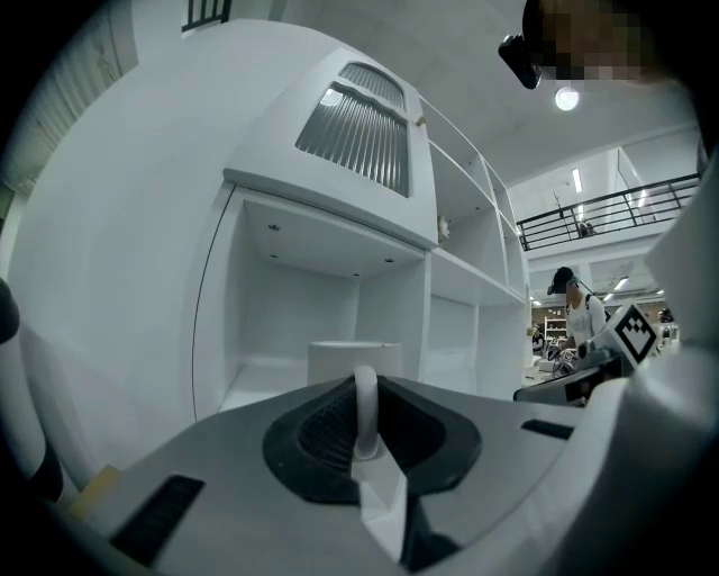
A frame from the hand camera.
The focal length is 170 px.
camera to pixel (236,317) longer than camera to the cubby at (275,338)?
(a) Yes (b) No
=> b
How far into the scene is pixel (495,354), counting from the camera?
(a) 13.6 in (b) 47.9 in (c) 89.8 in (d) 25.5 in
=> d
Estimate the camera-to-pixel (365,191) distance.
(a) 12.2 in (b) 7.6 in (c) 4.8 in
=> b
